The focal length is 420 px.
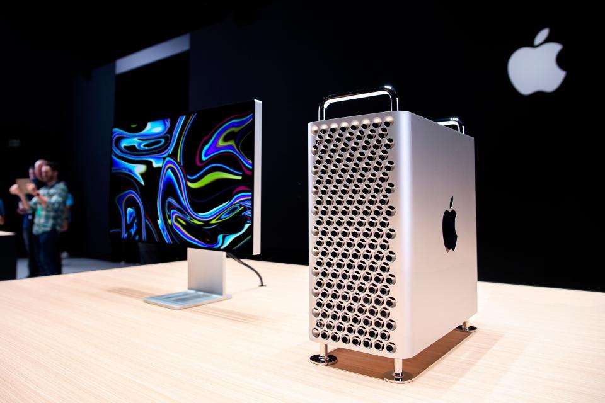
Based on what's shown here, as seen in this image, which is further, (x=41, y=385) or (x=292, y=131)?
(x=292, y=131)

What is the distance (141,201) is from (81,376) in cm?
69

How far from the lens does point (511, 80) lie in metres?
2.36

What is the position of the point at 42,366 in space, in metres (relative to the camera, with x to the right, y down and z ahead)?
(-0.41, 0.26, 0.66)

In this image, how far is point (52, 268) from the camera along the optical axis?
374 cm

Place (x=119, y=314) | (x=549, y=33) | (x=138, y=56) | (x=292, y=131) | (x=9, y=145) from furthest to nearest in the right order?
(x=9, y=145) > (x=138, y=56) > (x=292, y=131) > (x=549, y=33) > (x=119, y=314)

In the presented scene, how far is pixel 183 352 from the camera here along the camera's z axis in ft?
2.35

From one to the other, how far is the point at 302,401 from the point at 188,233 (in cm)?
67

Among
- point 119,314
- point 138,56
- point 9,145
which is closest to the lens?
point 119,314

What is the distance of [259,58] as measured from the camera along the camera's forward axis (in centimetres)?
345

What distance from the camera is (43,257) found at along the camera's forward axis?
3.73 meters

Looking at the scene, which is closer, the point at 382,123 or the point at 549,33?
the point at 382,123

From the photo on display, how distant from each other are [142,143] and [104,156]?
16.4ft

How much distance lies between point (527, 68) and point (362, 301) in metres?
2.29

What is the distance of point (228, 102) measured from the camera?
3.67 m

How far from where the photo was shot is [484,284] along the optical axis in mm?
1355

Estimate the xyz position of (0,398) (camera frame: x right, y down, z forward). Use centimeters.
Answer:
(-40, 26, 56)

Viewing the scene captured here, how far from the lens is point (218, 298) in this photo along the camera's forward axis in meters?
1.11

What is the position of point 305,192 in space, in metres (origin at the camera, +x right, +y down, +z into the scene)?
(0.02, -0.07, 3.21)

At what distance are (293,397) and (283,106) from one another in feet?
9.57

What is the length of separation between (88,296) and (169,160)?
440 mm

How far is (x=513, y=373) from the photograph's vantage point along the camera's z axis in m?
0.61

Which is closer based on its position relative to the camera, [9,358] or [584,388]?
[584,388]
